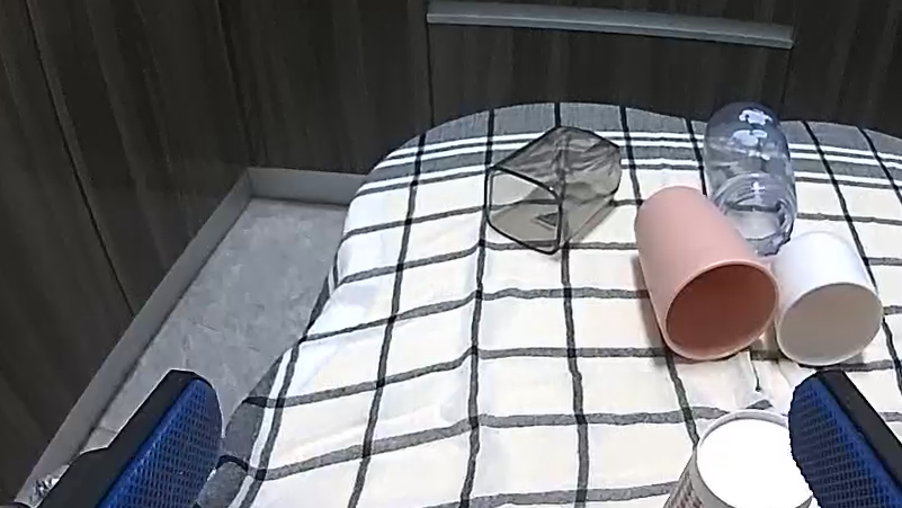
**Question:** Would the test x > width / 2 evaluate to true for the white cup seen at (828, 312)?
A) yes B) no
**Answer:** A) yes

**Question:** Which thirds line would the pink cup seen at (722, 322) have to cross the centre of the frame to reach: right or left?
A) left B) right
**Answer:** A) left

